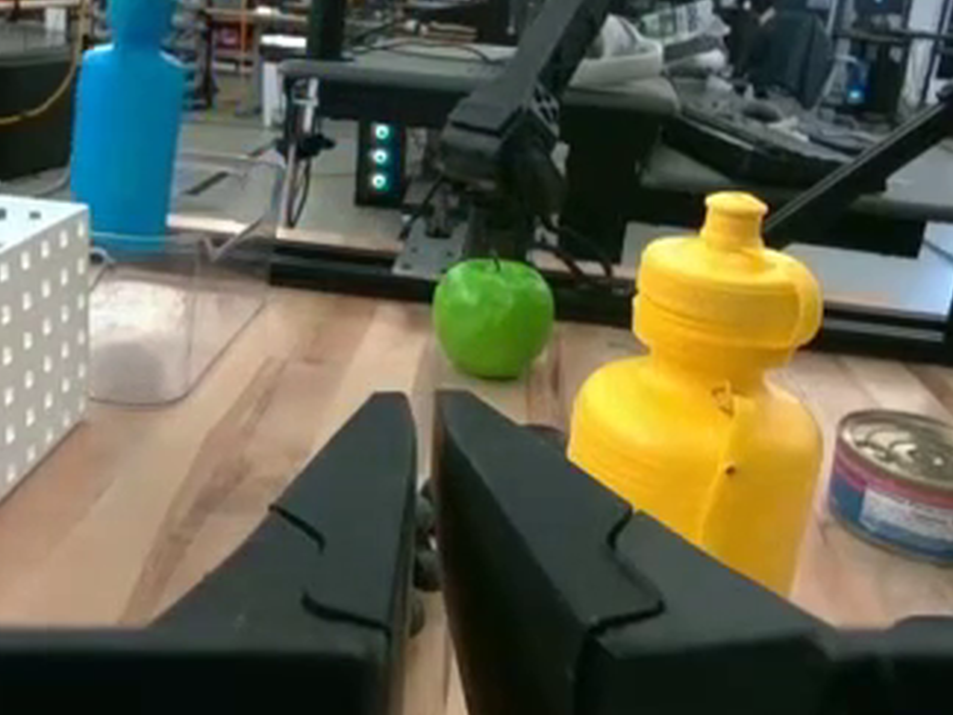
<question>In the OpenGL convention, where the camera looks down the negative z axis, which object has the more negative z value, the yellow bottle at (x=692, y=436) or the green apple?</question>
<answer>the green apple</answer>
<question>Treating the picture as a map oriented with south at the top, which is further south: the green apple or the yellow bottle at (x=692, y=436)?</question>
<answer>the green apple</answer>
<question>Would the green apple lead if the yellow bottle at (x=692, y=436) and the green apple got reeled in toward the camera together?</question>
<answer>no</answer>
